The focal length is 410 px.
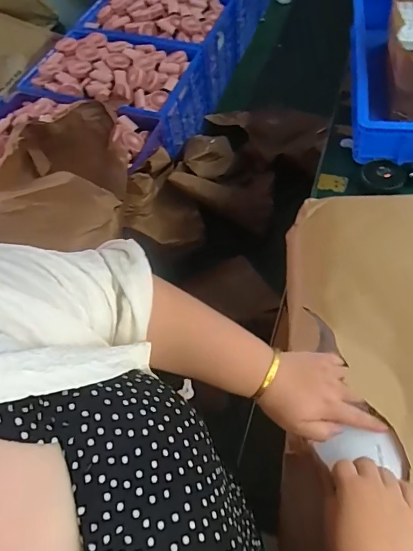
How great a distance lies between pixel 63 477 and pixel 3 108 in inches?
60.01

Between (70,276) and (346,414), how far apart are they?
1.106 feet

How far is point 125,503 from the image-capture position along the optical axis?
0.891 feet

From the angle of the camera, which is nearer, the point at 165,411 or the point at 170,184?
the point at 165,411

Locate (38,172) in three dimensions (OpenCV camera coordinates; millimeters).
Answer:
(-503, -318, 1264)

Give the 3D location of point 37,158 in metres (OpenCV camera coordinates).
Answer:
(-0.500, -0.356, 1.243)

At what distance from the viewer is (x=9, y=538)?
0.23m

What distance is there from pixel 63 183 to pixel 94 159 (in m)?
0.27

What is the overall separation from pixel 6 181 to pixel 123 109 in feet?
1.46

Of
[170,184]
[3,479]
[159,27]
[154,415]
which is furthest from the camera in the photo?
[159,27]

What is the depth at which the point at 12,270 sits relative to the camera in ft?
1.05

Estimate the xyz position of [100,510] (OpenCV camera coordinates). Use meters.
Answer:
(-0.060, 0.133, 0.262)

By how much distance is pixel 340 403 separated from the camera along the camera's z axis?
0.48 m

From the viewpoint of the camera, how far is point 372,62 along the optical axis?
97.5 cm

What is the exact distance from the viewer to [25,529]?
0.766 feet

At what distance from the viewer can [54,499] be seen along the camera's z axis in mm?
250

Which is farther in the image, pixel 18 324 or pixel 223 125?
pixel 223 125

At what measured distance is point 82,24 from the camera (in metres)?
1.56

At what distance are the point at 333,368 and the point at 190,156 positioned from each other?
3.804 feet

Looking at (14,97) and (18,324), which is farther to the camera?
(14,97)

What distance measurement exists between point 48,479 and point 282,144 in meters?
1.61

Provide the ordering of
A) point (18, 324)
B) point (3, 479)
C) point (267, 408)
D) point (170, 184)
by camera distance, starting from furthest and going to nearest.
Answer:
1. point (170, 184)
2. point (267, 408)
3. point (18, 324)
4. point (3, 479)

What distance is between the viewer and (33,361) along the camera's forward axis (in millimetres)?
274
